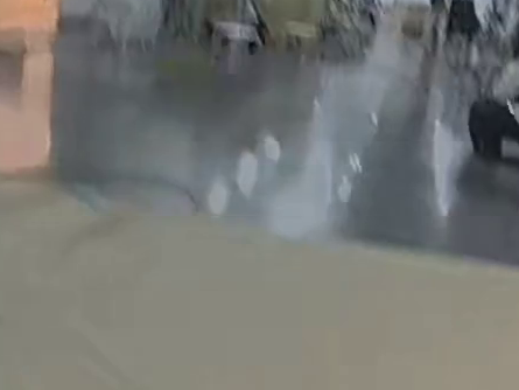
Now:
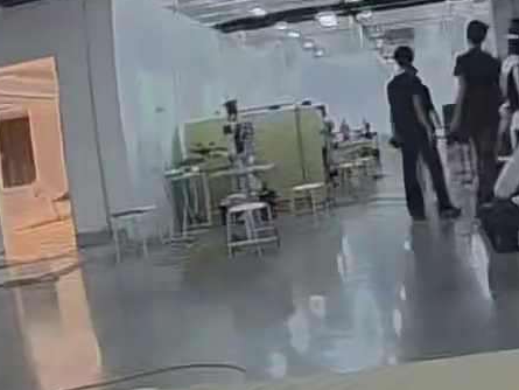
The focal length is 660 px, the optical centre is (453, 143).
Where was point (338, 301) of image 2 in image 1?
[296, 152]
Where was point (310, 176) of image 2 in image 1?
[307, 20]
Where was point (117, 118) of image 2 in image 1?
out of view
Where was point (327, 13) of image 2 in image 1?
out of view
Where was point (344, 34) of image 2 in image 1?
out of view
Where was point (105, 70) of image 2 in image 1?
out of view
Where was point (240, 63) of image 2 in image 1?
out of view
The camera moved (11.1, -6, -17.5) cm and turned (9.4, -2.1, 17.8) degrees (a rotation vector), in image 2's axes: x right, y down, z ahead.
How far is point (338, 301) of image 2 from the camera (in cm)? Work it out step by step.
In image 1: (296, 152)
Lens distortion: small
With the camera's turn undone = (296, 152) rotated by (-9.4, 2.1, -17.8) degrees = (345, 304)
Parallax in x = 345 - 338 = 7 px, too small to triangulate
Depth ~ 379.4 cm
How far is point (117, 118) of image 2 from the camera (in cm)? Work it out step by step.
In image 1: out of view, so can't triangulate
Depth ~ 678.0 cm
